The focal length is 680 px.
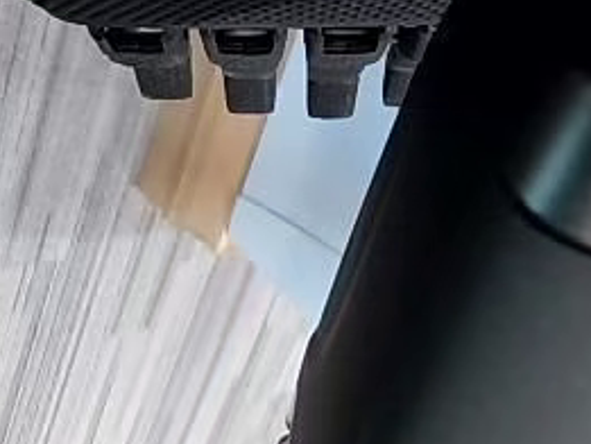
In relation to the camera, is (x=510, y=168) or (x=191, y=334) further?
(x=191, y=334)

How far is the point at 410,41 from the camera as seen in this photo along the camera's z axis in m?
0.14

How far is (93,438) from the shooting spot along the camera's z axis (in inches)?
46.63

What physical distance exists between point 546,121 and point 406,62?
0.333ft

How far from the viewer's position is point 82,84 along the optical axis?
31.44 inches

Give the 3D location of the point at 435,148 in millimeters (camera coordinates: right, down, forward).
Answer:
(12, -6, 57)

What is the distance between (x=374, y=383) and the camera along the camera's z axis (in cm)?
6.5

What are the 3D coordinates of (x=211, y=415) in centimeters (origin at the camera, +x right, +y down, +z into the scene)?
(-16.6, 38.7, 142.7)

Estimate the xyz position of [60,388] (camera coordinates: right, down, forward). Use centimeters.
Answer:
(-34.9, 24.6, 105.5)

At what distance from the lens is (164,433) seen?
4.382ft

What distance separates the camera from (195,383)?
132.5 centimetres

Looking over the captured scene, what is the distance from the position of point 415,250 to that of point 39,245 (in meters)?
0.89

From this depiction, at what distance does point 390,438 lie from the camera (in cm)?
6.5

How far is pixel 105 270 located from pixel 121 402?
11.65 inches

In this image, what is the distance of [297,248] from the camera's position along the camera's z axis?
0.76 m

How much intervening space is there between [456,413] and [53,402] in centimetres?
109.8

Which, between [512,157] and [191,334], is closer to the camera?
[512,157]

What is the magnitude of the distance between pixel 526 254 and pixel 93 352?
1.08 m

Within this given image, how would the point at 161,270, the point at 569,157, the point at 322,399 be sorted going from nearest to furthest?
the point at 569,157 < the point at 322,399 < the point at 161,270

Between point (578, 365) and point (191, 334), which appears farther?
point (191, 334)

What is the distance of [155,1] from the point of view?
93 millimetres

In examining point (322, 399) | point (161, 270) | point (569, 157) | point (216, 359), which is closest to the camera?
point (569, 157)

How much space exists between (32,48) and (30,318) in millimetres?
386
